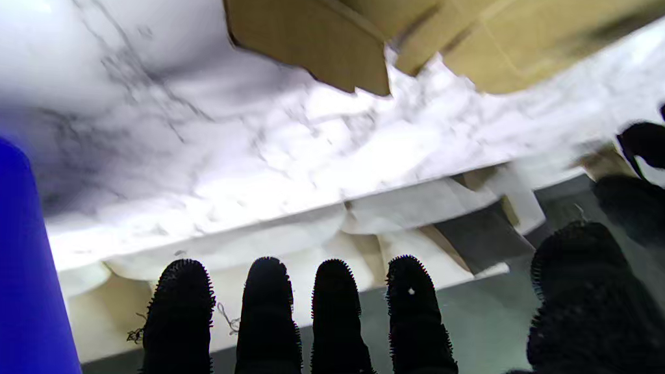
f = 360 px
Input: Please determine how far apart pixel (336, 249) and pixel (598, 65) are. Give it in millimetres. Digits only.
Output: 516
Input: How far back from the lens is pixel (336, 249)? Give it in millimetres. Digits only.
Output: 703
Input: What's the 3D distance pixel (26, 197) to pixel (649, 278)? Give it in millimetres. Digits only.
Output: 1224
